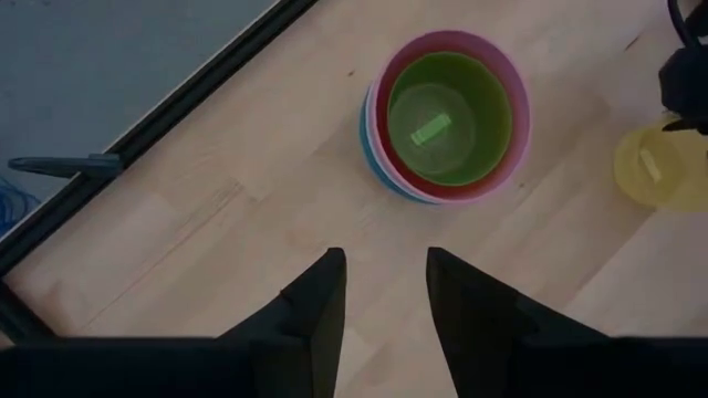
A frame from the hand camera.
Estimate depth: the surface at (611, 145). I need it in millimetres.
Depth: 456 mm.

Does the surface at (466, 137) or the surface at (535, 157) sit farther from the camera?
The surface at (535, 157) is the farther one.

distance from camera to the surface at (466, 94) in millimetres?
363 mm or so.

Measure the straight-line distance from the surface at (611, 145) to the surface at (248, 229). I need it in millimetres.
My estimate is 464 mm.

camera to the surface at (285, 257) distance pls
I need it in millimetres.
Close to 408 mm.

What's the straight distance from the surface at (285, 257) over to the surface at (466, 94) in millimetres?
Close to 261 mm.

Depth of the surface at (248, 229) from the viewer in millimetres?
Close to 406 mm.

